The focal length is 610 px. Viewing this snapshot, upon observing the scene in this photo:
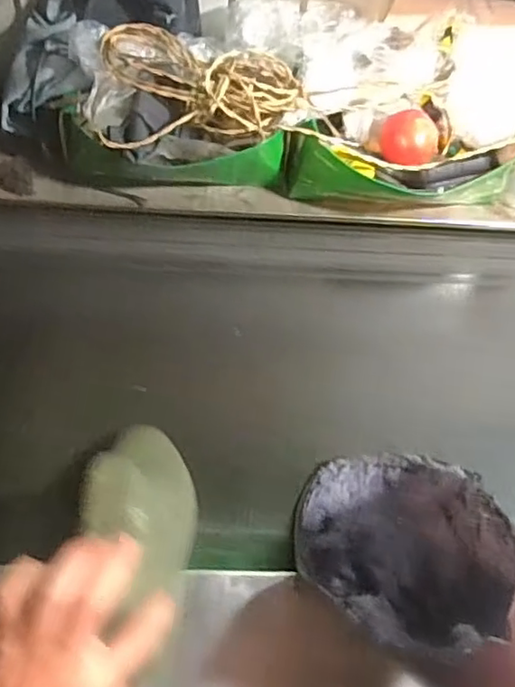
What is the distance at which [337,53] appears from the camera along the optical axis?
81.5 centimetres

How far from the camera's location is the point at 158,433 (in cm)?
65.7

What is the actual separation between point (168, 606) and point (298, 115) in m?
0.624

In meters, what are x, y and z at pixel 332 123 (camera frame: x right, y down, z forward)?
(0.103, -0.313, 0.852)

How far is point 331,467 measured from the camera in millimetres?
703

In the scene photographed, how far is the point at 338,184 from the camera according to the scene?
0.857 metres

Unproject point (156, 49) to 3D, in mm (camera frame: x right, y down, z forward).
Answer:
(-133, -385, 768)

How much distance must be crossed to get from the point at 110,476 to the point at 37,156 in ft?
2.068

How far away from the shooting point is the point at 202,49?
2.658ft

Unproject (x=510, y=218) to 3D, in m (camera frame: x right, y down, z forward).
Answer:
(0.379, -0.192, 0.937)

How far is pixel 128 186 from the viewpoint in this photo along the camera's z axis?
2.793ft

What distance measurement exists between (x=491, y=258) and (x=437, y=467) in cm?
45.8

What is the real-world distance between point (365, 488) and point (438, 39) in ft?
2.059

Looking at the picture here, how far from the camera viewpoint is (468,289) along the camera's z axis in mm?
977

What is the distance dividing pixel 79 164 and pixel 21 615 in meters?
0.649

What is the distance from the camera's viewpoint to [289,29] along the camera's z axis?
805mm

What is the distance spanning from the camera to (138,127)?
0.759 m

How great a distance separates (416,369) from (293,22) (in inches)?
21.70
